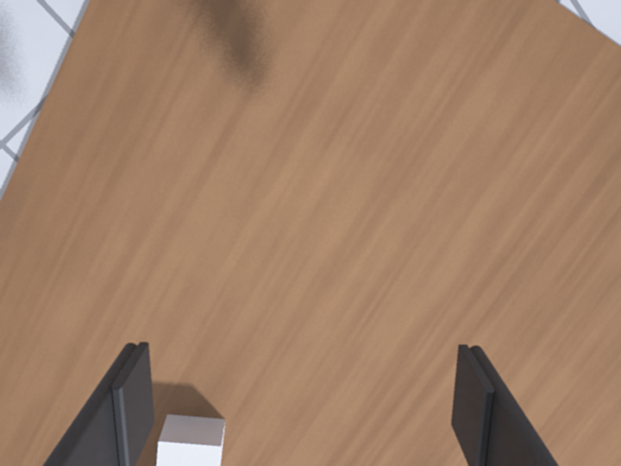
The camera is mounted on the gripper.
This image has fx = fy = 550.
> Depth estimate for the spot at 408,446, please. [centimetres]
21.7 centimetres
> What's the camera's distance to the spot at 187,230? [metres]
0.187 metres
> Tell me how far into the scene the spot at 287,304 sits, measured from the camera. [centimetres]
19.7 centimetres
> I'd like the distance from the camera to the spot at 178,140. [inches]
7.0 inches
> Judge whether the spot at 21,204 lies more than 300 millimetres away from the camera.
no
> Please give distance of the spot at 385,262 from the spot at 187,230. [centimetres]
7.0 centimetres
